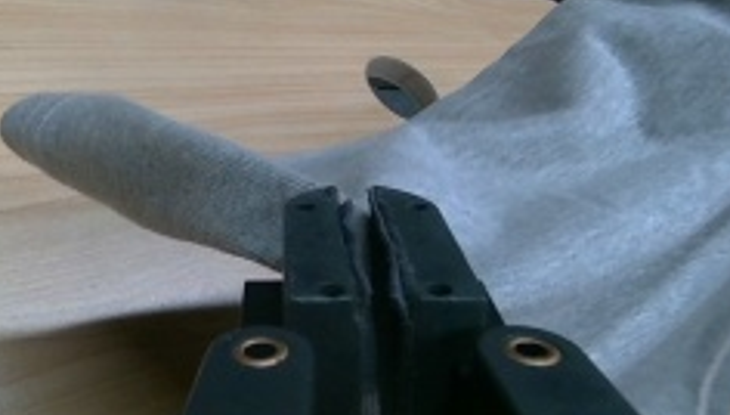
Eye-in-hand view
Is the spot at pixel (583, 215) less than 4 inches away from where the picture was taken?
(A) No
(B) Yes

A

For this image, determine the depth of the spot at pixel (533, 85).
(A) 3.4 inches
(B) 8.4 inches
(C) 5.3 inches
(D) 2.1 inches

B

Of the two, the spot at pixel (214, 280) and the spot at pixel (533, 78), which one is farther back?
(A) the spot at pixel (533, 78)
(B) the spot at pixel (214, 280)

B

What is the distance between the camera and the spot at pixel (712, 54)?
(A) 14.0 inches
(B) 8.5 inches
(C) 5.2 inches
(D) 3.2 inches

B

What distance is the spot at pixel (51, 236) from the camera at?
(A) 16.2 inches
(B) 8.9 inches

B

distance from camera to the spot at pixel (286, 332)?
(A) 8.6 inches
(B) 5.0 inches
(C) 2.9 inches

C

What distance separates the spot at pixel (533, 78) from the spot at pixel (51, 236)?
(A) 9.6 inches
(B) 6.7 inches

B

